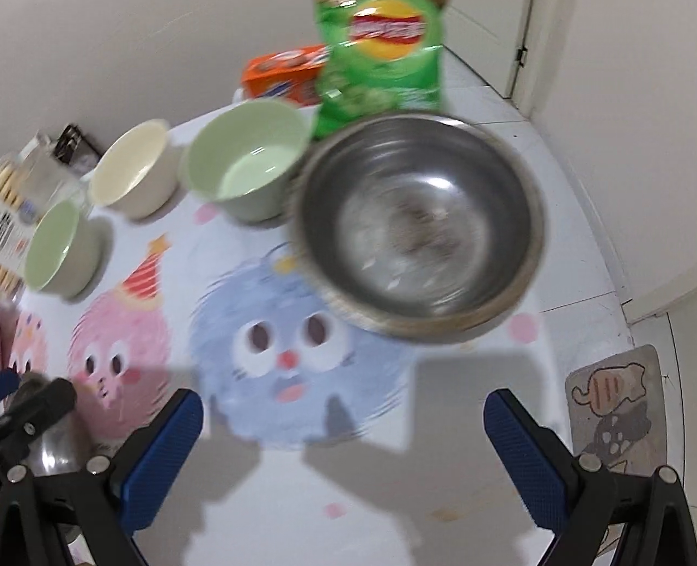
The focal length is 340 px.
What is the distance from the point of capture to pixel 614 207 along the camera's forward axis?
850 mm

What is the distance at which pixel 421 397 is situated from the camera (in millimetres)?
227

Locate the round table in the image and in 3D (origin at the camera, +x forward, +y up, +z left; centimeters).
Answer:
(465, 499), at (19.5, -15.6, -8.6)

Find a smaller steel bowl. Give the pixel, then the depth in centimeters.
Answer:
(420, 232), 27.1 centimeters

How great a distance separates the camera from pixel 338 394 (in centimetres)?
23.6

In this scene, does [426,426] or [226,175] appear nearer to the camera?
[426,426]

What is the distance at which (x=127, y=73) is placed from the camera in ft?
2.285

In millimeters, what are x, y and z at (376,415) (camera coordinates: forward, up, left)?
(227, -95, -20)

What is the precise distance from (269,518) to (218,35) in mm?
1058

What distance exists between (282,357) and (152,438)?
179 millimetres

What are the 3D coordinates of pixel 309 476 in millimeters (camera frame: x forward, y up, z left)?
(216, -142, 28)

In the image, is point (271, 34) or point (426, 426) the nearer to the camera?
point (426, 426)

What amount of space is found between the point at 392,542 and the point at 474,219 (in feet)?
0.871

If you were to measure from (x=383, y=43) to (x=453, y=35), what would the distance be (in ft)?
5.328

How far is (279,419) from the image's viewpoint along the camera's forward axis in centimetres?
23.4

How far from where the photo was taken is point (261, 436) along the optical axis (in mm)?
231

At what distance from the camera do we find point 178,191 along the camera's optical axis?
1.089 feet

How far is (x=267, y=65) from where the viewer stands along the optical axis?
0.307m

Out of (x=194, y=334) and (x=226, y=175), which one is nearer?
(x=194, y=334)
